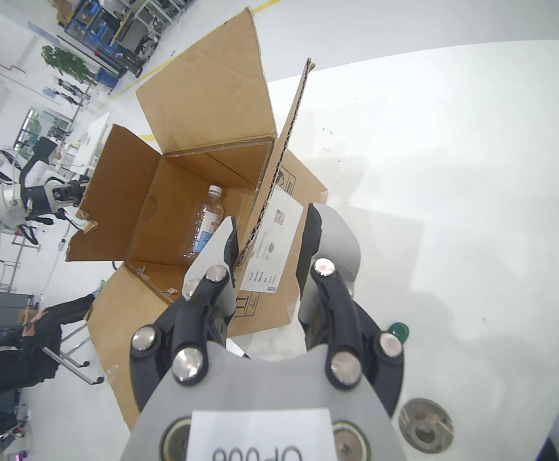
1. the depth at the point at 435,227?
Around 25 cm.
2. Tell me the distance between the point at 98,72 and the point at 199,292.
About 594 cm, straight-line.
3. which is deeper the point at 164,56 or the point at 451,24
The point at 164,56 is more distant.
4. Report the depth value at the point at 199,292.
It's roughly 8 cm from the lens.
5. what is distance between the point at 435,227 and the point at 451,54
Approximately 28 cm.
